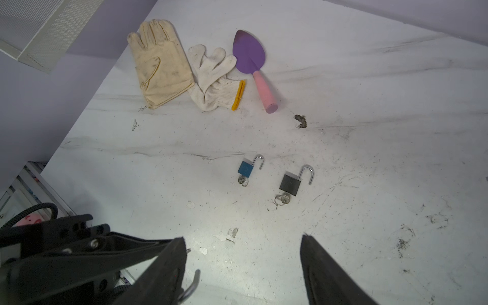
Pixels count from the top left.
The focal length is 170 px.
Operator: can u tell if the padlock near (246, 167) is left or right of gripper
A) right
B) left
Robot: A)
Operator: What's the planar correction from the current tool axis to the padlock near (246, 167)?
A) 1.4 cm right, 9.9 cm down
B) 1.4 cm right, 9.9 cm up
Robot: A)
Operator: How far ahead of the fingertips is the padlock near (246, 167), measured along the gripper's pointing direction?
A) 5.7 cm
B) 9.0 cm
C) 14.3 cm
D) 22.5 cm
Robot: D)
